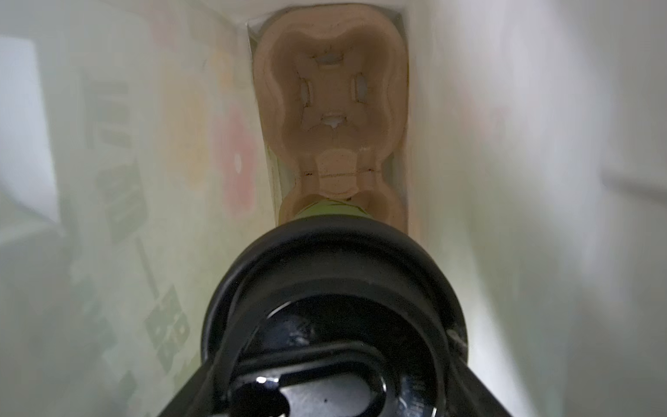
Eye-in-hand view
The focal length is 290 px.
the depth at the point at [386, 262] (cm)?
8.6 centimeters

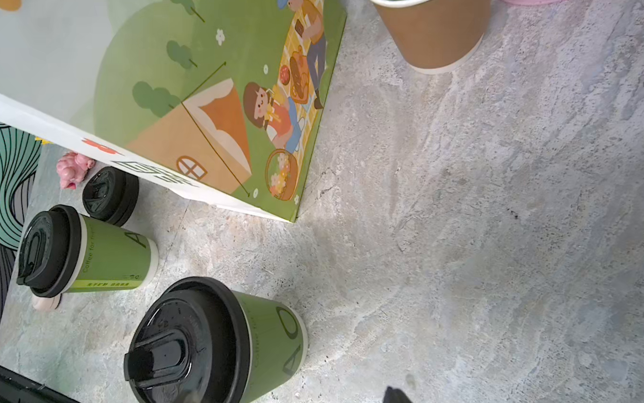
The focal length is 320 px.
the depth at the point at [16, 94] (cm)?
12.1 centimeters

